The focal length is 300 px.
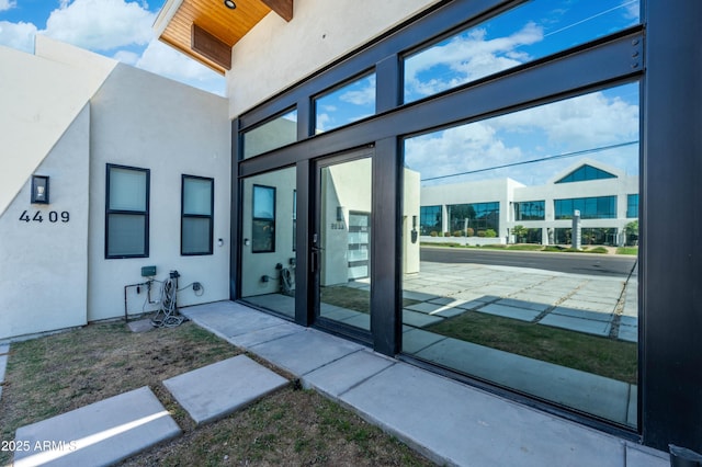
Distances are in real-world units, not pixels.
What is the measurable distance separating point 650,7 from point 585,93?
1.72ft

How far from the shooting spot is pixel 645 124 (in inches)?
74.1

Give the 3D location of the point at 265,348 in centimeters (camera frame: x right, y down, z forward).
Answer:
(-93, 126, 334)

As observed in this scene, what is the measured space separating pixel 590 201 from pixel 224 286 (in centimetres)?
542

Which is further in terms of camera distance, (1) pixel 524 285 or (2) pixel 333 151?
(1) pixel 524 285

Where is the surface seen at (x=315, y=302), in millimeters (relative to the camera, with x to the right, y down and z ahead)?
(-479, 921, 4090)

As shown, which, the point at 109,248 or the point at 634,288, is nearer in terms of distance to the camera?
the point at 634,288

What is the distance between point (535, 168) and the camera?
10.4ft

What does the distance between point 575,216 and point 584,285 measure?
3757 millimetres

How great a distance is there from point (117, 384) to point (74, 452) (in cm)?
92

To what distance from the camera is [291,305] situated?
514 cm

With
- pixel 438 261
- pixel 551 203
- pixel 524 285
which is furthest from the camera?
pixel 524 285

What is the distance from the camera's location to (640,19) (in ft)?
6.41

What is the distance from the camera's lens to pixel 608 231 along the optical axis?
8.23ft

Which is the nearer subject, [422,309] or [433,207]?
[433,207]

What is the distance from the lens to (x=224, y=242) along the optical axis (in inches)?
219

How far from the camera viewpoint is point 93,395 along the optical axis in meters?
2.45

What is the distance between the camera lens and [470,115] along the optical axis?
2658mm

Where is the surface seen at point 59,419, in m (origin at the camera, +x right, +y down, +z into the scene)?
(-2.01, 1.29, 2.11)

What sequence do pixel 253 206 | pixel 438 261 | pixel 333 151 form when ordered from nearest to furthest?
pixel 333 151 → pixel 438 261 → pixel 253 206

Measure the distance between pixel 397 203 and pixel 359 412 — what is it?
6.18ft

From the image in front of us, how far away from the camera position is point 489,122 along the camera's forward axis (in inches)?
112

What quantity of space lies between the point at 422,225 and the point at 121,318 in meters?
4.52
